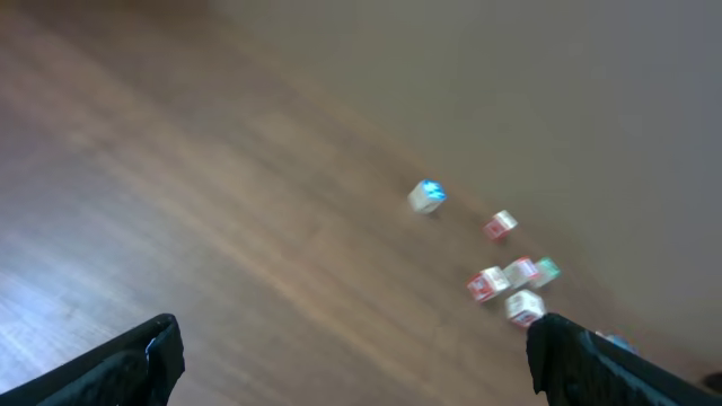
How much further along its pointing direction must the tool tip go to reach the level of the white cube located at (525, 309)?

Approx. 27 cm.

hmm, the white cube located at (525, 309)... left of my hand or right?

Right.

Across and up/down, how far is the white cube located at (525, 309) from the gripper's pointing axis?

20 cm to the right and 24 cm down.

